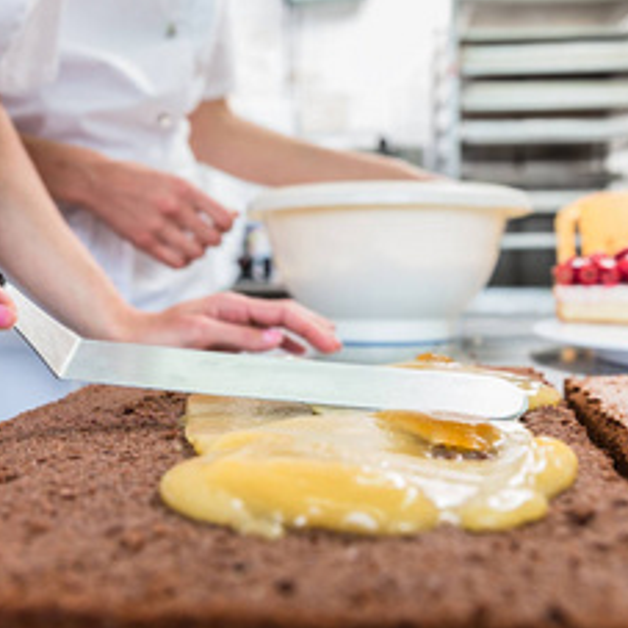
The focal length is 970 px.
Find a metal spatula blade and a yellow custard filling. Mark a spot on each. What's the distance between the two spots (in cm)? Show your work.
Metal spatula blade: pixel (233, 369), depth ≈ 50.1 cm
Yellow custard filling: pixel (361, 471), depth ≈ 39.8 cm
Difference in the image plane ≈ 6.8 cm
Depth difference = 50.1 − 39.8 = 10.3 cm
Straight-line distance = √(difference in the image plane² + depth difference²) = √(6.8² + 10.3²) = 12.3 cm
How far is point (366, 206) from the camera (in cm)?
78.1
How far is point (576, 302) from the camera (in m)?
0.89
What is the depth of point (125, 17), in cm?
95.2
